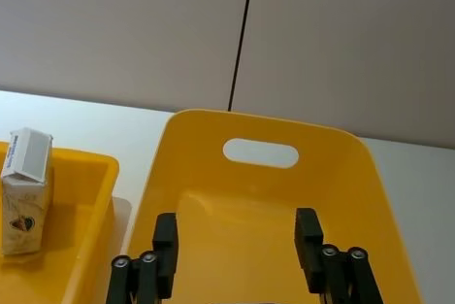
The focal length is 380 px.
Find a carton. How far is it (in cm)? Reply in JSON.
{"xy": [27, 169], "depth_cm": 30.3}
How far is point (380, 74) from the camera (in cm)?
49.9
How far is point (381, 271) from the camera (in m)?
0.304
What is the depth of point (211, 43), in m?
0.483
